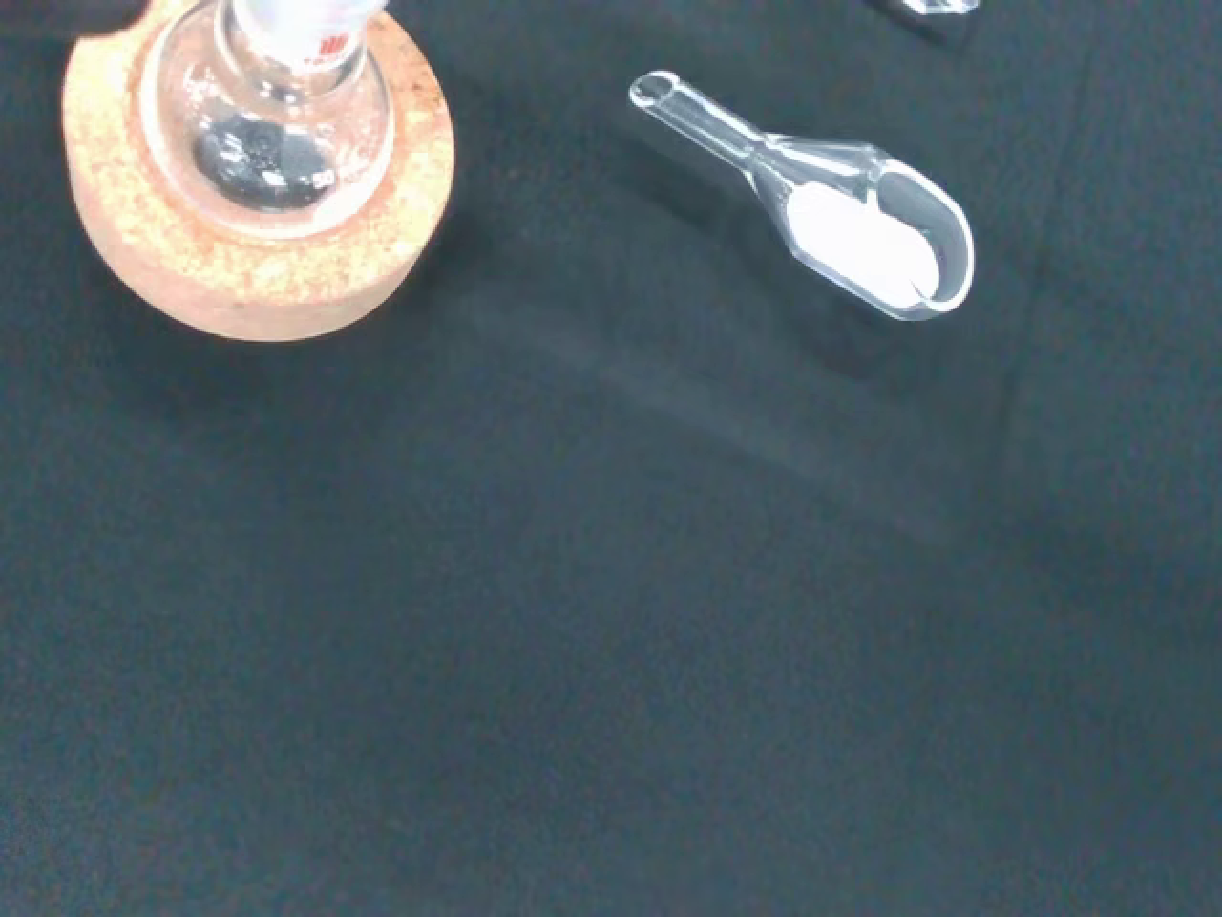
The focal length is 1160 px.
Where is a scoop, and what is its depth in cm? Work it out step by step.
Pixel: (842, 213)
Endpoints: (635, 81), (971, 286)
Span in pixels = √((971 − 635)² + (286 − 81)²) = 394 px
Actual span ≈ 10.8 cm
Depth = focal length × actual span ÷ span in pixels = 1160 × 10.8 ÷ 394 = 31.8 cm
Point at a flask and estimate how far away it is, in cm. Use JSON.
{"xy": [266, 115], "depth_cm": 22.9}
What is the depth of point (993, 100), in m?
0.36
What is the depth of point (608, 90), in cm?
31.3
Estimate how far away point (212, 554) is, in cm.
25.4
